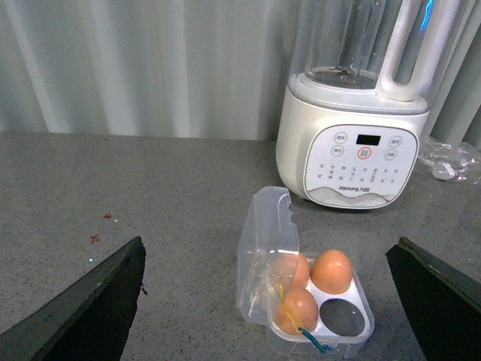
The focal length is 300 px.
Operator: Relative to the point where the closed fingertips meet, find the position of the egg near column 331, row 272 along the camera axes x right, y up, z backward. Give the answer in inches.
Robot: (3.4, -2.7, -8.2)
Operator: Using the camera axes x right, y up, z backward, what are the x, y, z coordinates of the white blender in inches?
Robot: (6.9, 5.4, -16.8)
